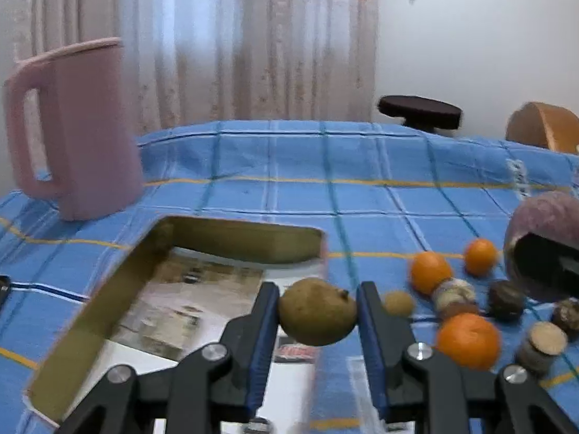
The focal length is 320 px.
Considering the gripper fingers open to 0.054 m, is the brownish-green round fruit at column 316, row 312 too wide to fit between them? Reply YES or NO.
NO.
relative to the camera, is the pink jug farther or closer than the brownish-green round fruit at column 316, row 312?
Farther.
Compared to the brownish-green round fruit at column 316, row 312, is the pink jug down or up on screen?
Up.
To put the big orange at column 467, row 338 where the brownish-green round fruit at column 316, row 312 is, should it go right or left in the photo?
Left.
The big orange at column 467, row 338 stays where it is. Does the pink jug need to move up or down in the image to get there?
Down.
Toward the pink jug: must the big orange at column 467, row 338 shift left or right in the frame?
Left.
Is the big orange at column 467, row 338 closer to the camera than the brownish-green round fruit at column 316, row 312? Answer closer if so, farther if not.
Farther.
